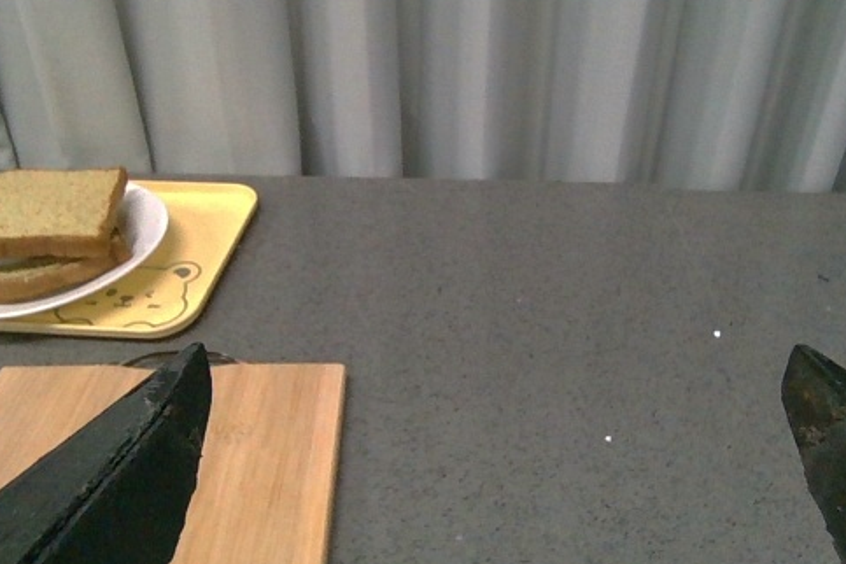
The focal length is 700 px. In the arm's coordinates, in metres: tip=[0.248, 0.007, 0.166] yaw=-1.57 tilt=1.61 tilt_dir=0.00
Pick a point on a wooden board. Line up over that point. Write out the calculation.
Wooden board: at (251, 557)
Spot straight below the gripper: below the picture
Offset right in the picture: about -0.103 m
Offset up in the picture: about 0.149 m
Picture right, in the arm's axes = (cos(yaw), sin(yaw)) = (cos(-1.57), sin(-1.57)) = (0.001, -1.000)
Picture up, in the arm's axes = (-sin(yaw), cos(yaw)) = (1.000, 0.001)
Move = offset right * picture right + offset up * picture up = -0.103 * (0.001, -1.000) + 0.149 * (1.000, 0.001) = (0.149, 0.103) m
Target = tip + move = (0.248, 0.007) + (0.149, 0.103) = (0.397, 0.110) m
Length of the move = sqrt(0.149^2 + 0.103^2) = 0.181 m
Lined up to begin with (within 0.02 m)? 0.181 >= 0.02, so no
